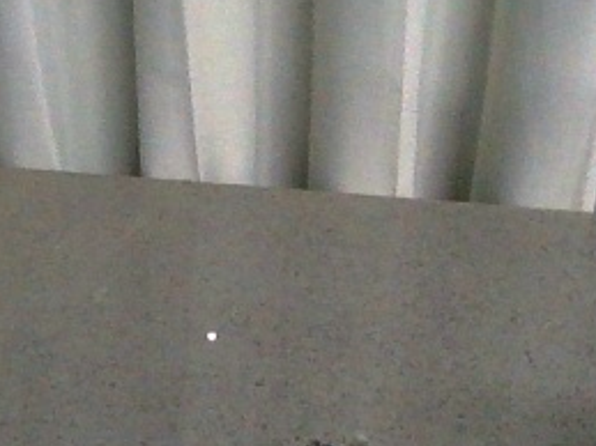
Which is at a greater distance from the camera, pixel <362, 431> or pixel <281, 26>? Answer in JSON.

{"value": "pixel <281, 26>"}

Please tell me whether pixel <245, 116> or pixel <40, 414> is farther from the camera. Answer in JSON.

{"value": "pixel <245, 116>"}

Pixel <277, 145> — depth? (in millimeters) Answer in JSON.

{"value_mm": 677}

